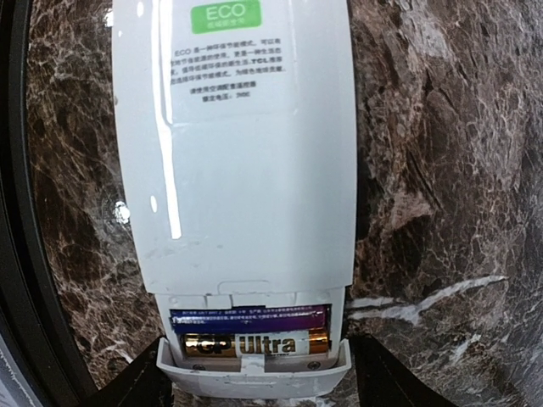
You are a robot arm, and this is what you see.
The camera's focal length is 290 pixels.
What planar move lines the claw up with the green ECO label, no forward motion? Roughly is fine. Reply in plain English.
Needs 1 cm to the left and 10 cm up to point at the green ECO label.

